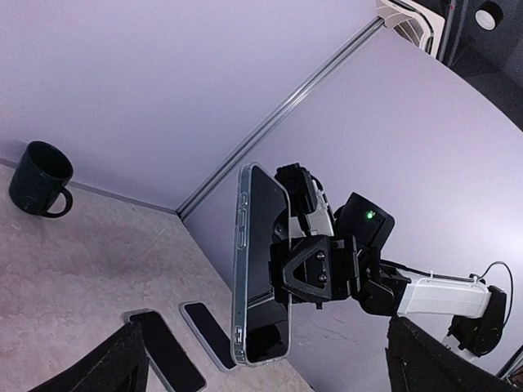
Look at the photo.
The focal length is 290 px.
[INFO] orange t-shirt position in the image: no orange t-shirt visible
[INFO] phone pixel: (263, 261)
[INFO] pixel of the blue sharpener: not in frame
